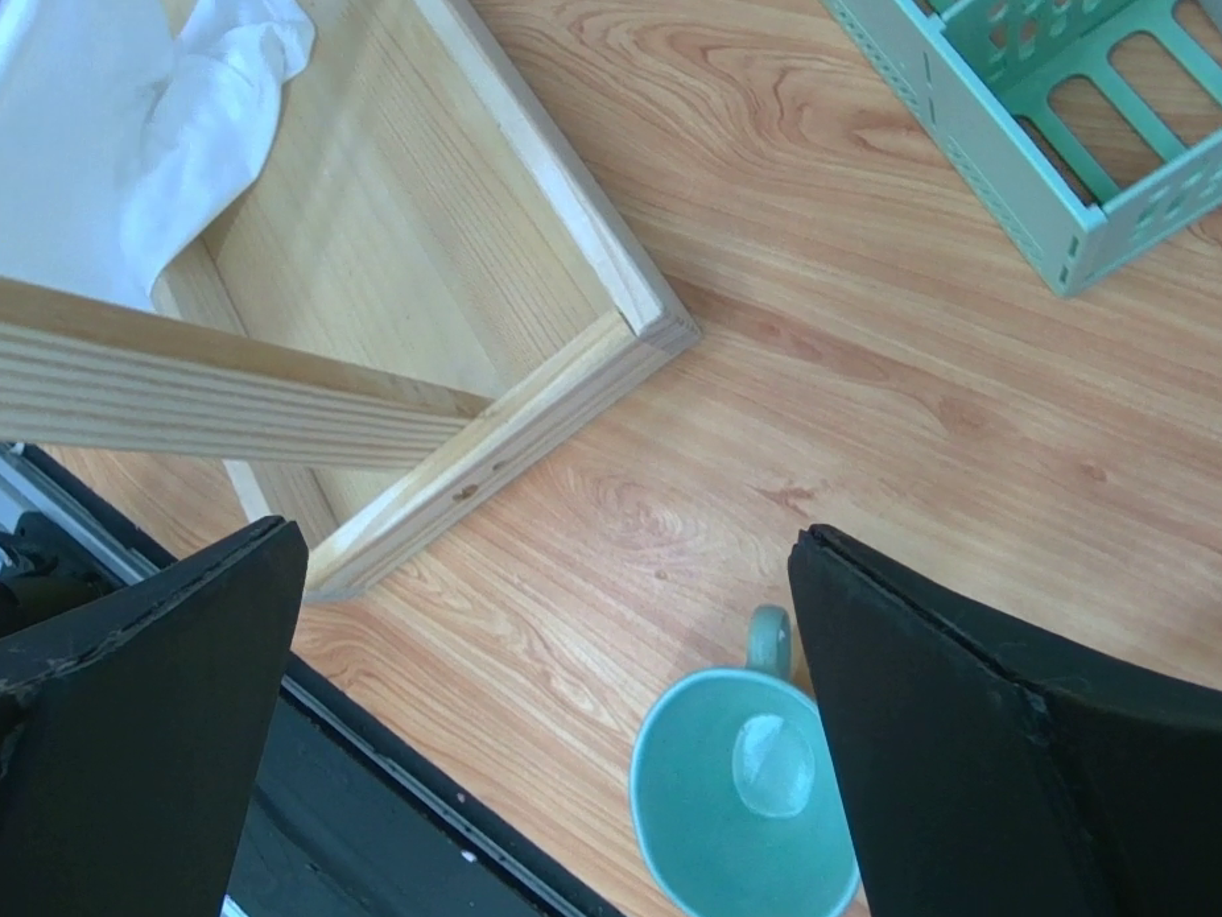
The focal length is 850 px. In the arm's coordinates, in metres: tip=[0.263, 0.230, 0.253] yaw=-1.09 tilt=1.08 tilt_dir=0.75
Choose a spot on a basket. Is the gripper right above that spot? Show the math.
Basket: pixel (1051, 5)
Spot straight below the gripper: (797, 546)
Error right in the image ~ 0.105 m
Error up in the image ~ 0.186 m
Image right, in the arm's axes = (cos(yaw), sin(yaw)) = (cos(-1.09), sin(-1.09)) = (0.462, -0.887)
Image up, in the arm's axes = (-sin(yaw), cos(yaw)) = (0.887, 0.462)
Move = error right * image right + error up * image up = 0.105 * (0.462, -0.887) + 0.186 * (0.887, 0.462) = (0.213, -0.007) m
New position = tip + move = (0.263, 0.230) + (0.213, -0.007) = (0.476, 0.223) m
Distance to move = sqrt(0.213**2 + (-0.007)**2) = 0.213 m
Lined up (within 0.02 m)? 0.213 >= 0.02, so no
